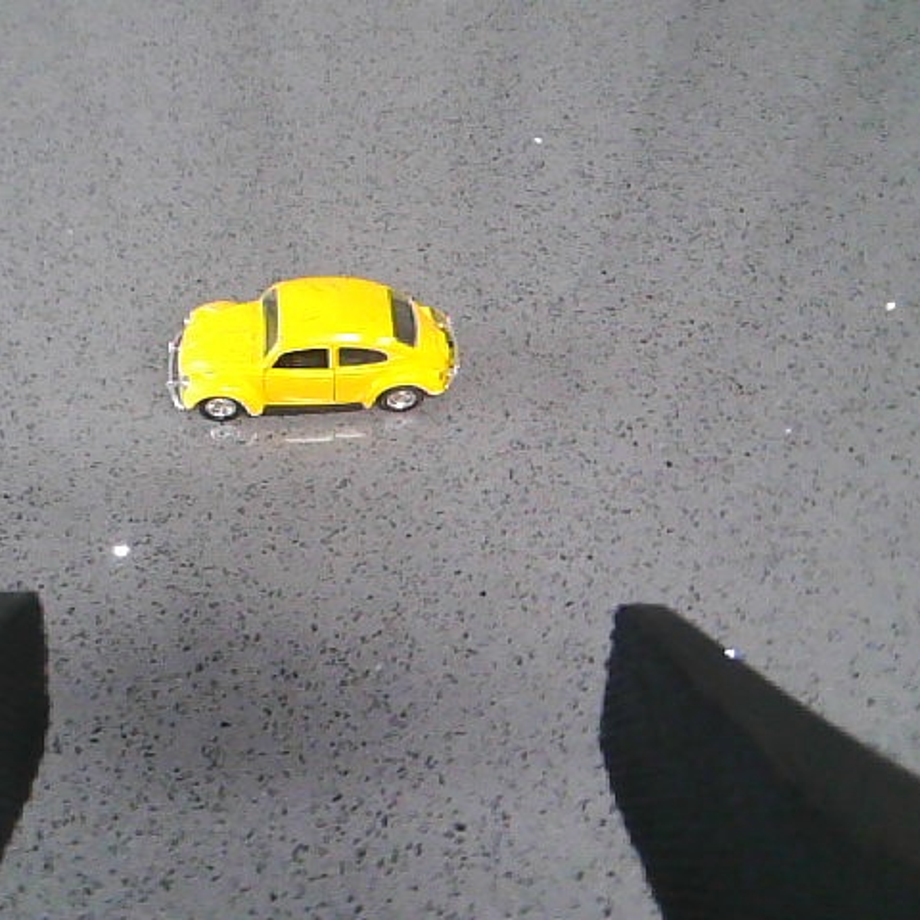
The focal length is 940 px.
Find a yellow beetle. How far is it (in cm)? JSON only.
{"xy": [321, 340], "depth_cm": 34.1}
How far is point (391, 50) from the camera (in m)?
0.503
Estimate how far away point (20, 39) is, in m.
0.505
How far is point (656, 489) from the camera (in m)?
0.346
